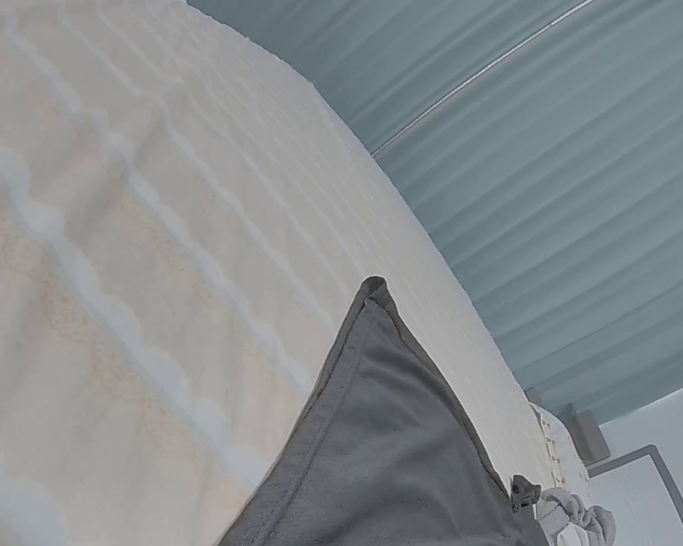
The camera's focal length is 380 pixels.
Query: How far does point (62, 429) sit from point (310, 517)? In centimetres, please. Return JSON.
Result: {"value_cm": 11.7}
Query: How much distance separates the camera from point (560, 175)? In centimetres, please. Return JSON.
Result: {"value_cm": 152.7}
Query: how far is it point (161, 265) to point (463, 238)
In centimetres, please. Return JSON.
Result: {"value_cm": 162.3}
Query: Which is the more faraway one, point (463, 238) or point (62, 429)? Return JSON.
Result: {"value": "point (463, 238)"}
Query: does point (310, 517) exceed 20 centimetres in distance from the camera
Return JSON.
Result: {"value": false}
